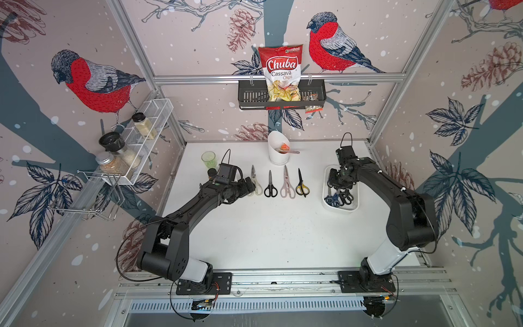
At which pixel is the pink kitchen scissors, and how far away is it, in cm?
(288, 191), 100.3 cm
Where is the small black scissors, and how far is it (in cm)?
(271, 191), 100.0 cm
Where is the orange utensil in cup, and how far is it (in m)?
(284, 149), 1.086 m
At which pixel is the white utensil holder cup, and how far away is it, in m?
(279, 146), 1.126 m
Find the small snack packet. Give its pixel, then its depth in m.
(309, 109), 0.910 m
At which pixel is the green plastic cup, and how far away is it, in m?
(210, 156), 1.100 m
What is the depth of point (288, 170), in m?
1.085
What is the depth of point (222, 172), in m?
0.711
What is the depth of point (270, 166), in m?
1.109
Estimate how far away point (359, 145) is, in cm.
121.9
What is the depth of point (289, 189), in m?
1.016
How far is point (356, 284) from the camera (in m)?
0.739
